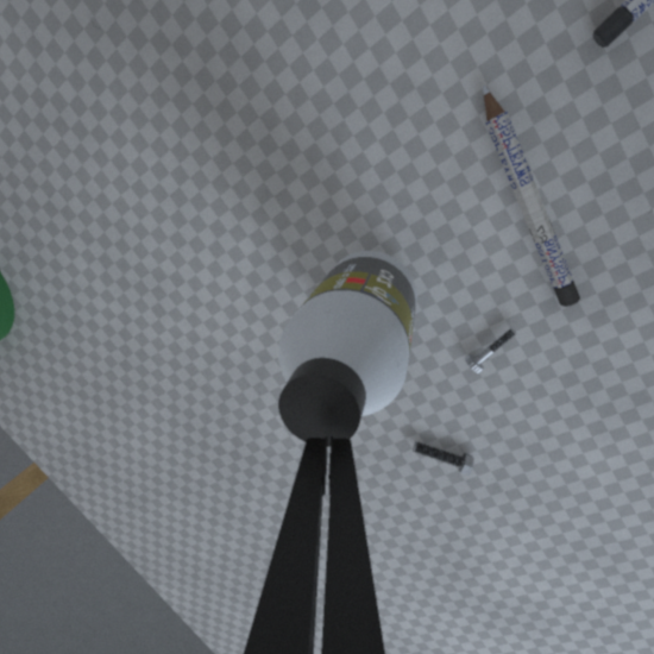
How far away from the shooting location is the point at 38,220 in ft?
0.992

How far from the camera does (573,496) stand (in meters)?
0.289

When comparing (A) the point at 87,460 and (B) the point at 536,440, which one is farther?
(A) the point at 87,460

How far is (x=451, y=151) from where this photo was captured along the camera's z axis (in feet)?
0.748

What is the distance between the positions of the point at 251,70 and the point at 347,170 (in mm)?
73

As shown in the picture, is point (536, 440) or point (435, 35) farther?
point (536, 440)

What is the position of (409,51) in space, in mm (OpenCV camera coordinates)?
(40, -134, 215)

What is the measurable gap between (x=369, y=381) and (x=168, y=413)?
23.1cm

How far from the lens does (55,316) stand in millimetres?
332

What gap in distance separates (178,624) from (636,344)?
2251mm

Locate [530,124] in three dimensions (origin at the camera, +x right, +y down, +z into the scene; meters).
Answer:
(0.100, -0.099, 0.215)

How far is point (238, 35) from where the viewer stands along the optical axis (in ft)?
0.755

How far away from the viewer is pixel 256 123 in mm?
245

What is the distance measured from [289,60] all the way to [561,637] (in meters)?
0.445

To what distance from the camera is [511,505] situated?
0.995 feet

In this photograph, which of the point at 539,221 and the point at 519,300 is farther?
the point at 519,300

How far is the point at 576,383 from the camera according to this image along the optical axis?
26.0cm
